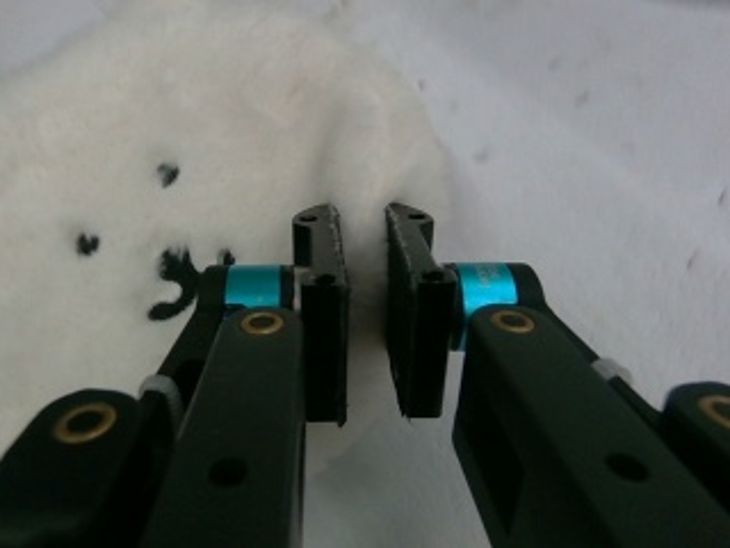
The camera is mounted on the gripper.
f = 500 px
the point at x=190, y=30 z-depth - 16 centimetres
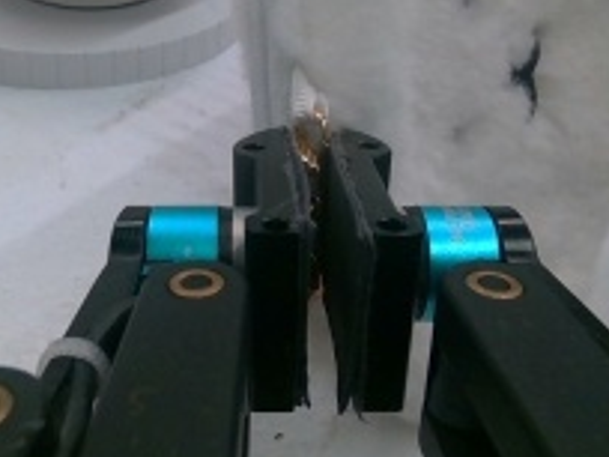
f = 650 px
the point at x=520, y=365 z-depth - 6 centimetres
